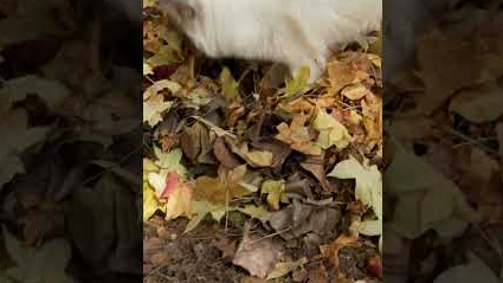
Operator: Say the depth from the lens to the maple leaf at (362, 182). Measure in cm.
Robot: It's about 141.7 centimeters away.
